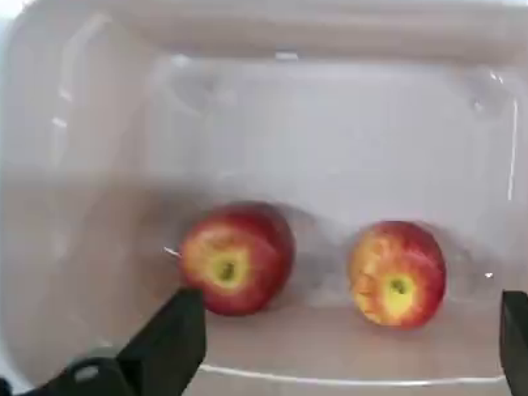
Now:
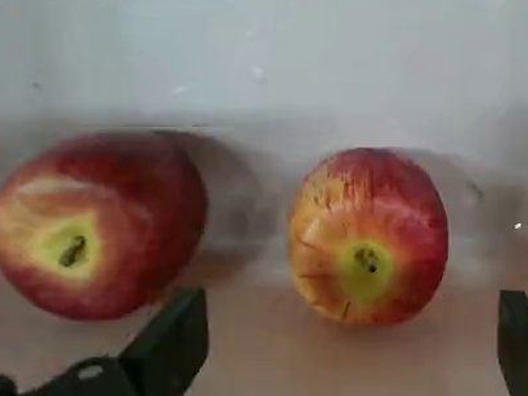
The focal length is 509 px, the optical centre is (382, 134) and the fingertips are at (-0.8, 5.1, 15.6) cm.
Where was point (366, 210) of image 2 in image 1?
[401, 257]
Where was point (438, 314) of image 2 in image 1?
[437, 326]
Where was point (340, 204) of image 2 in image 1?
[386, 252]
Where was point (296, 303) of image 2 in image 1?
[353, 312]
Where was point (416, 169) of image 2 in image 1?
[429, 235]
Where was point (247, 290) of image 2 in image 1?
[319, 304]
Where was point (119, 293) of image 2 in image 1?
[254, 300]
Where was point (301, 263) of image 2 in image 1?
[361, 286]
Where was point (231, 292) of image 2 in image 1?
[309, 305]
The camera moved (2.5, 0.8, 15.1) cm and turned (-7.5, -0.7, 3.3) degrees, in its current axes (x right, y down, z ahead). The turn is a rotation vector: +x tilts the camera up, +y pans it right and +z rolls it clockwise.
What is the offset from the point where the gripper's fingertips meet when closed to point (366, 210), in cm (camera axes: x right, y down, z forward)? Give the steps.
Same point in image 1: (401, 257)
Lens distortion: small
With the camera's turn undone = (401, 257) rotated by (7.5, 0.7, -3.3) degrees = (412, 187)
Shift in x = 412 - 366 = 46 px
Pixels from centre = 412 - 382 = 30 px
Depth = (focal length * move right - pixels from centre * move ahead) / shift = (509 * 2.5 - 30 * 15.1) / 46 = (1272.5 - 453) / 46 = 819.5 / 46 = 17.8 cm
Right of the camera = (x - centre x) * depth / focal length = (366 - 382) * 17.8 / 509 = -0.6 cm
Down from the camera = (y - centre y) * depth / focal length = (210 - 134) * 17.8 / 509 = 2.7 cm
From the fingertips = (right, down, depth) - fingertips = (-0.6, 2.7, 17.8) - (-0.8, 5.1, 15.6) = (0.2, -2.4, 2.2) cm
Between the fingers? no
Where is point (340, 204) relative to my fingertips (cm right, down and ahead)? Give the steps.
Same point in image 1: (386, 252)
Lens distortion: small
With the camera's turn undone = (386, 252) rotated by (7.5, 0.7, -3.3) degrees = (397, 183)
Shift in x = 397 - 340 = 57 px
Pixels from centre = 397 - 382 = 15 px
Depth = (focal length * move right - pixels from centre * move ahead) / shift = (509 * 2.5 - 15 * 15.1) / 57 = (1272.5 - 226.5) / 57 = 1046 / 57 = 18.4 cm
Right of the camera = (x - centre x) * depth / focal length = (340 - 382) * 18.4 / 509 = -1.5 cm
Down from the camera = (y - centre y) * depth / focal length = (204 - 134) * 18.4 / 509 = 2.5 cm
From the fingertips = (right, down, depth) - fingertips = (-1.5, 2.5, 18.4) - (-0.8, 5.1, 15.6) = (-0.7, -2.6, 2.8) cm
Between the fingers? no
